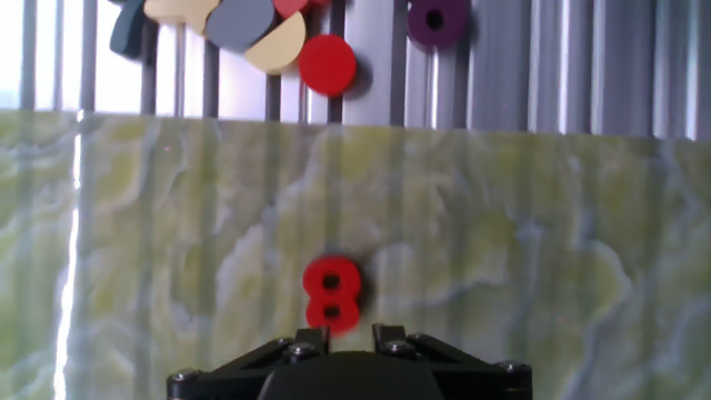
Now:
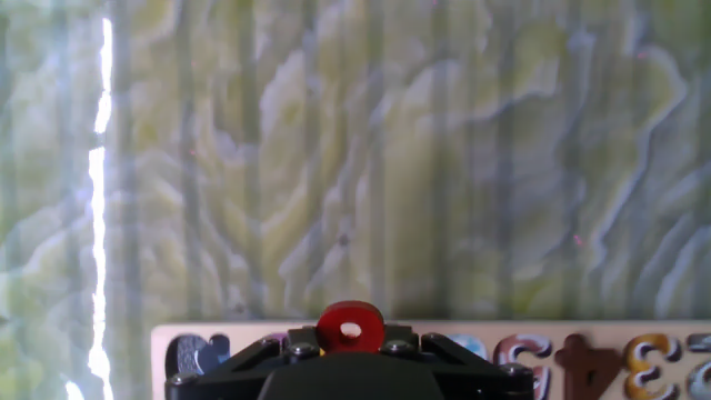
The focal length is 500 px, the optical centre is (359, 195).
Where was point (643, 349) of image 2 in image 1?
out of view
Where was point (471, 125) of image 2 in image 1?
[422, 307]
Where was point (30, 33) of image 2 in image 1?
out of view
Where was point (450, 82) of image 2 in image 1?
[403, 264]
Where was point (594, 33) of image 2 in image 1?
[543, 226]
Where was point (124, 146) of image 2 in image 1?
[79, 308]
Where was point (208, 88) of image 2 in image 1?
[166, 256]
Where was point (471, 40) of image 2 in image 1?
[425, 225]
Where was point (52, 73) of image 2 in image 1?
[15, 233]
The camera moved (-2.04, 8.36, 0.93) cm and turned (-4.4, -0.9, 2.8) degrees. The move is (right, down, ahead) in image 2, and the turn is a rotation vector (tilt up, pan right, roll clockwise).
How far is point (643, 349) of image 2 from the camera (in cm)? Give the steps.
Same point in image 1: out of view, so can't triangulate
Depth ~ 29.8 cm
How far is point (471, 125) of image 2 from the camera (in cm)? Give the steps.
Same point in image 1: (422, 307)
Lens distortion: small
Without the rotation = (422, 307) rotated by (4.4, 0.9, -2.8) degrees = (433, 264)
Disparity in y = 264 - 125 = 139 px
Pixels from centre = 264 - 195 = 69 px
Depth = (focal length * move down - pixels from centre * move ahead) / disparity = (500 * 8.36 - 69 * 0.93) / 139 = (4180 - 64.17) / 139 = 4115.83 / 139 = 29.6 cm
